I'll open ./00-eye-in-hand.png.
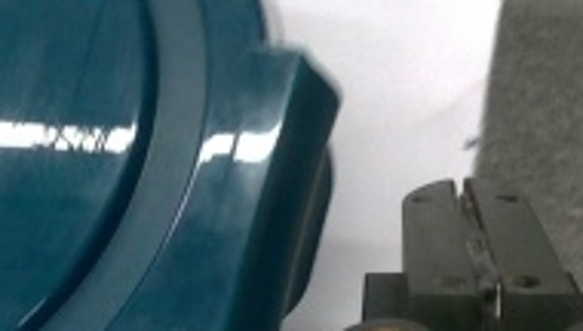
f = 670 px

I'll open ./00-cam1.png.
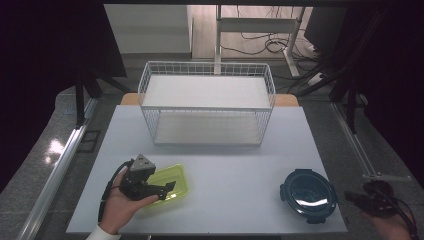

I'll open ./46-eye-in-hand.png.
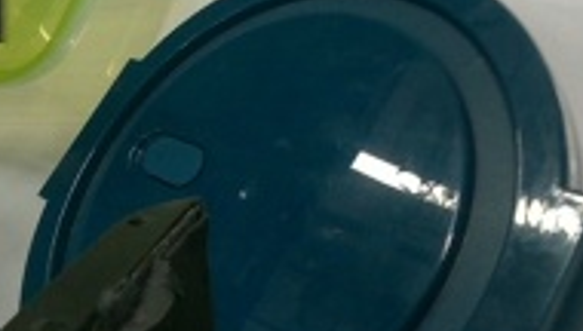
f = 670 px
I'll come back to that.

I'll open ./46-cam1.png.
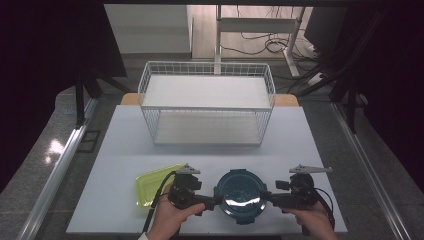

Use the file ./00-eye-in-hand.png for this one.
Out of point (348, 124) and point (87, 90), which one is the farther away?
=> Of point (348, 124) and point (87, 90), the one farther from the camera is point (348, 124).
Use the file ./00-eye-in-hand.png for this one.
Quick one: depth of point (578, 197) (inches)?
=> The camera is separated from point (578, 197) by 35.2 inches.
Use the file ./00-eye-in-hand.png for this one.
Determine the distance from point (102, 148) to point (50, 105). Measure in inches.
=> Measured in 3D, the distance from point (102, 148) to point (50, 105) is 0.4 inches.
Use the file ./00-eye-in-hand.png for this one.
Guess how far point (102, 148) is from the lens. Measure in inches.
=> Along the camera's viewing axis, point (102, 148) is 4.7 inches out.
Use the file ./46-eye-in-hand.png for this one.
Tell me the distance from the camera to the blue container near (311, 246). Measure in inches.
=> In camera coordinates, the blue container near (311, 246) has a depth of 5.7 inches.
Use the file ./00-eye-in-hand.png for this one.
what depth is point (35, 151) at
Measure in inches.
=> Relative to the camera, point (35, 151) sits at a depth of 4.6 inches.
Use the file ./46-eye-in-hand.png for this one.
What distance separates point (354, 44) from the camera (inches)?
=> Relative to the camera, point (354, 44) sits at a depth of 6.6 inches.
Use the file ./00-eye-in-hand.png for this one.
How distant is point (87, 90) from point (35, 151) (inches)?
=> Measured in 3D, the distance from point (35, 151) to point (87, 90) is 0.5 inches.
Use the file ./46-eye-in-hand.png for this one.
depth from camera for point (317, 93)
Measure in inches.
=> The distance from the camera to point (317, 93) is 6.5 inches.
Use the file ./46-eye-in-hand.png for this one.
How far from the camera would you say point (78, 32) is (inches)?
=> Point (78, 32) has a depth from the camera of 11.5 inches.
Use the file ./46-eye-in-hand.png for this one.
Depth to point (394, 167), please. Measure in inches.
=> From where the picture was taken, point (394, 167) is about 5.6 inches away.
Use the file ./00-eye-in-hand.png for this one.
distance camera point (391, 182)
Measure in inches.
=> The estimated depth of point (391, 182) from the camera is 7.1 inches.
